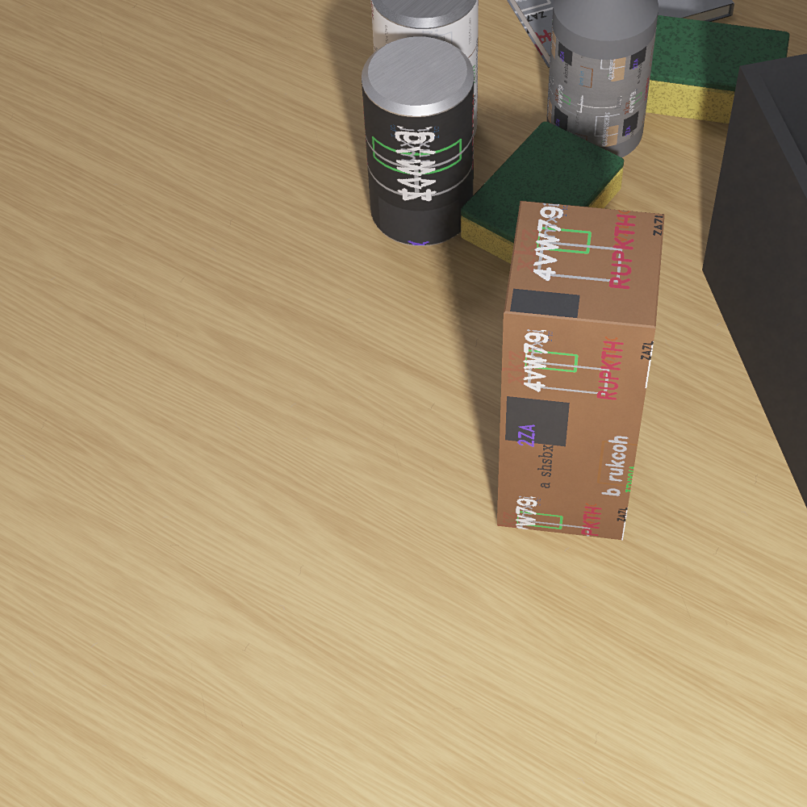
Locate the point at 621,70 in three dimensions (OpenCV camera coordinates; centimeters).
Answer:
(13.5, -20.6, 100.1)

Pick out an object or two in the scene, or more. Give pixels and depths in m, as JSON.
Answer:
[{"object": "can", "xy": [419, 139], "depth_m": 0.946}, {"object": "box", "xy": [575, 365], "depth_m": 0.776}]

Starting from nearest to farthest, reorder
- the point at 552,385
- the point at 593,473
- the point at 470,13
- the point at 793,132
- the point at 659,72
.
1. the point at 552,385
2. the point at 593,473
3. the point at 793,132
4. the point at 470,13
5. the point at 659,72

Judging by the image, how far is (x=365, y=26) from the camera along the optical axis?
3.771 ft

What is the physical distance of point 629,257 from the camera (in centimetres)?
76.8

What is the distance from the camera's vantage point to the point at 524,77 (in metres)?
1.114

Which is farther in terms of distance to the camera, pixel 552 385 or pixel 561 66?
pixel 561 66

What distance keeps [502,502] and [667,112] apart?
0.341 m

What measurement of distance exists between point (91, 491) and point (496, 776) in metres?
0.286

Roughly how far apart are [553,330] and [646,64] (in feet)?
1.061

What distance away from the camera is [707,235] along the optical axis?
1.027m

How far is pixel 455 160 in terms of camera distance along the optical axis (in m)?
0.972

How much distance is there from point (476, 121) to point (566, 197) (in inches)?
3.93

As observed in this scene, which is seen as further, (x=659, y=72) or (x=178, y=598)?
(x=659, y=72)

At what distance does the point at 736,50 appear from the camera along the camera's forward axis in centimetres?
107.1

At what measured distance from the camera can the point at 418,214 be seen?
99.9 cm

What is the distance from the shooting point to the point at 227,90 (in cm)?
111.6

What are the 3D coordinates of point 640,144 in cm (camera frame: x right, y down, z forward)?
(15.7, -17.1, 107.4)
